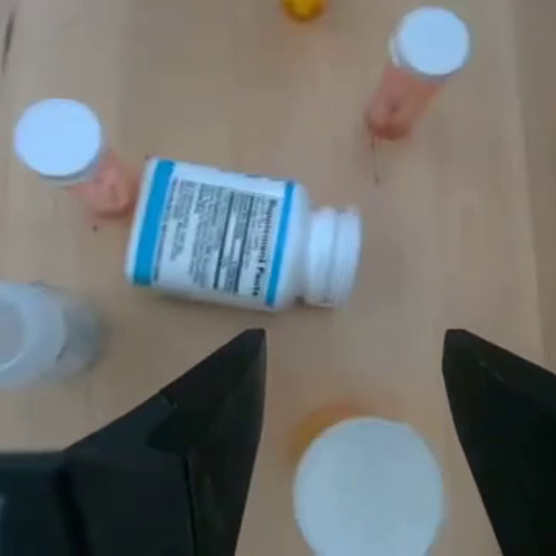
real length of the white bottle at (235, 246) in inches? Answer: approximately 3.2 inches
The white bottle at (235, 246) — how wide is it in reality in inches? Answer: approximately 1.9 inches
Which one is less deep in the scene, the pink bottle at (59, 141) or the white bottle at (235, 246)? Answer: the pink bottle
